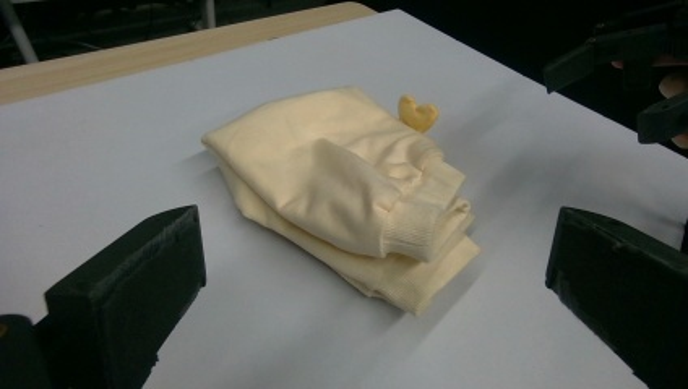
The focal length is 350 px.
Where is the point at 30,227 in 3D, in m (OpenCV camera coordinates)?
(-0.210, 0.022, 0.234)

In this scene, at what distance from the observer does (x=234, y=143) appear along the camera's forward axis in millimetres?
265

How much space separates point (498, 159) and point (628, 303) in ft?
1.113

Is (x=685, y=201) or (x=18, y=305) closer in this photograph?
(x=18, y=305)

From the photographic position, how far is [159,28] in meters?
1.711

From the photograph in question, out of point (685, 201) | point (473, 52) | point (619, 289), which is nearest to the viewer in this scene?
point (619, 289)

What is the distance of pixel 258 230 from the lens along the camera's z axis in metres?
0.264

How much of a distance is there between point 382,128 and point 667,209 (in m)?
0.328

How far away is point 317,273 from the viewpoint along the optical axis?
25.0cm

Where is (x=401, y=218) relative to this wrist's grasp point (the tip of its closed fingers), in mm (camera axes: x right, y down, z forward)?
(24, 6, 91)

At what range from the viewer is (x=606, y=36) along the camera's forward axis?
0.900ft

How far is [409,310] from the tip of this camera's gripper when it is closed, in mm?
127

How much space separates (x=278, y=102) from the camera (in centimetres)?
30.6

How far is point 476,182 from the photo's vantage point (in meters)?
0.350

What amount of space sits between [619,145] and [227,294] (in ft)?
1.627

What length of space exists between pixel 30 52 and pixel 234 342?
5.333 ft

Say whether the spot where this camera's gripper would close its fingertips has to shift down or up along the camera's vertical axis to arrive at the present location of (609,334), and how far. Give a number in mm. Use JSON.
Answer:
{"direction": "down", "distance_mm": 21}

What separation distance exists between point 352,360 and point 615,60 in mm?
296

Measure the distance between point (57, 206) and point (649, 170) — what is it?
0.597 metres

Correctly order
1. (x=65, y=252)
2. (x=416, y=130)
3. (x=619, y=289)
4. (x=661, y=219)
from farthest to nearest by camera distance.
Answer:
(x=661, y=219)
(x=416, y=130)
(x=65, y=252)
(x=619, y=289)

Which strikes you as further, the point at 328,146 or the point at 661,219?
the point at 661,219

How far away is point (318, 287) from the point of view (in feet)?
0.798

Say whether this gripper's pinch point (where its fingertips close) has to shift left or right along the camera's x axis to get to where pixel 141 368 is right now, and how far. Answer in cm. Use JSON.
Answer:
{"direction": "left", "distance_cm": 4.6}

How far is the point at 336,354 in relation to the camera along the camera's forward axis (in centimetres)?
21.6

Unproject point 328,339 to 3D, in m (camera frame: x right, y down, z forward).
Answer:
(-0.010, 0.091, 0.221)

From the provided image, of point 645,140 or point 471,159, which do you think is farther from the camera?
point 471,159

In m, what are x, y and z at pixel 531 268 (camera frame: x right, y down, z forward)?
(0.155, 0.061, 0.290)
